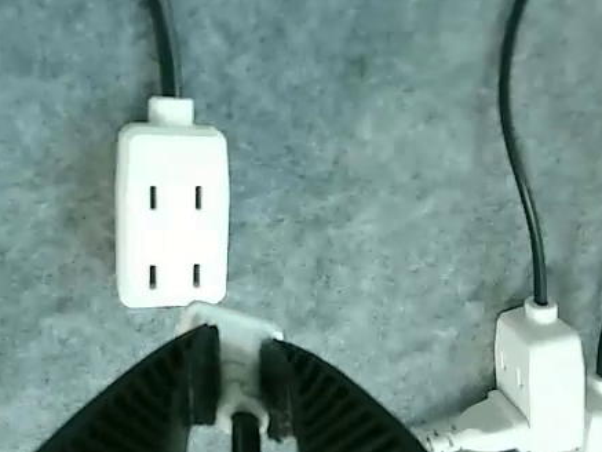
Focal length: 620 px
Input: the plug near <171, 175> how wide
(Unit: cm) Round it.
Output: 3cm
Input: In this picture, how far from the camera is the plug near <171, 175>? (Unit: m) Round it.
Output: 0.16m
